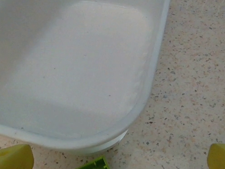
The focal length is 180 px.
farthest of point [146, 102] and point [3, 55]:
Point [3, 55].
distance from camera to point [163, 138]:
15.6 cm.
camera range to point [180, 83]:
19.2 cm.
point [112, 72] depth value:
19.9 cm.
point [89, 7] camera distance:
27.1 cm.
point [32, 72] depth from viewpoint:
20.0 cm.
